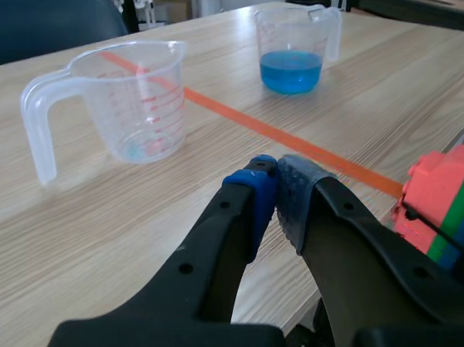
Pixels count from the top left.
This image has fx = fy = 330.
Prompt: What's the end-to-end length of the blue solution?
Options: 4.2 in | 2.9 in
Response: 2.9 in

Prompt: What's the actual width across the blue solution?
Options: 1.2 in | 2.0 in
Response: 2.0 in

